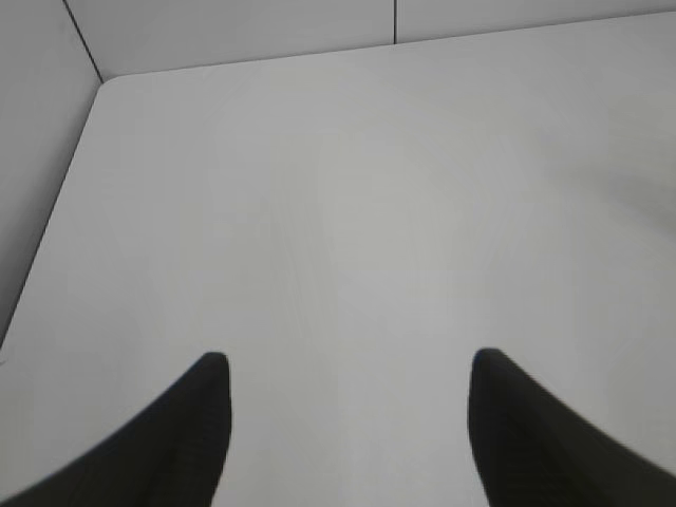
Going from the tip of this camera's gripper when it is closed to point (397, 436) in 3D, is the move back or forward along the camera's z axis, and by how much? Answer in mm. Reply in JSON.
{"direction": "forward", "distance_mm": 234}

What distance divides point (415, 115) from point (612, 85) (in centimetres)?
22.5

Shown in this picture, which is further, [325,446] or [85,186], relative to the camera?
[85,186]

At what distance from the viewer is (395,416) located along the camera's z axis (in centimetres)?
36.3

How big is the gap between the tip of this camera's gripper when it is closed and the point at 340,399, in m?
0.268

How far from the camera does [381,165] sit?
1.760 feet

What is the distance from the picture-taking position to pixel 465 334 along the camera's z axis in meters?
0.400

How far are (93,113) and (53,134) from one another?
7.6cm

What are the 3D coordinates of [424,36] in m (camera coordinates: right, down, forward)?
(0.114, -0.265, 0.693)

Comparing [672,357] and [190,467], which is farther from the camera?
[672,357]

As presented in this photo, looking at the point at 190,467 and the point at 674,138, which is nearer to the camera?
the point at 190,467

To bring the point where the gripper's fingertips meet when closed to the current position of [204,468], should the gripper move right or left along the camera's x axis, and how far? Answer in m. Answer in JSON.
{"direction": "left", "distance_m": 0.028}

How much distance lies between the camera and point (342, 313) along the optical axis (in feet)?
1.386

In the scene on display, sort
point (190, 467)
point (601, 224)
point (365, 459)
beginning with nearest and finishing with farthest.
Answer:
point (190, 467) < point (365, 459) < point (601, 224)

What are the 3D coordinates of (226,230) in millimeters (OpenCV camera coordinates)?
(-106, -5, 494)

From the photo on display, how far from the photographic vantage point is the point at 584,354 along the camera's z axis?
1.252 ft

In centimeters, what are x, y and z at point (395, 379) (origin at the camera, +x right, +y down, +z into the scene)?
(4.2, 10.5, 38.0)

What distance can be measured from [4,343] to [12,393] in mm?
51

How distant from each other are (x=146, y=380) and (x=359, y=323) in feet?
0.554

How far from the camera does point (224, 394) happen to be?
0.113 metres

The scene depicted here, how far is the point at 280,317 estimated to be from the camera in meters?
0.425

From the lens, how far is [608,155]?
517mm

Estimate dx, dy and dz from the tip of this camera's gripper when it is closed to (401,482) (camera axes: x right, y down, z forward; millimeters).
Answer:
(38, 122, 215)

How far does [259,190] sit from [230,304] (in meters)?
0.138

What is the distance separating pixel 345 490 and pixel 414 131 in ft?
1.216

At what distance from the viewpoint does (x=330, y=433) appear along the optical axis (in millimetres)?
359

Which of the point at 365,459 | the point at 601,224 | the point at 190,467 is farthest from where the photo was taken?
the point at 601,224
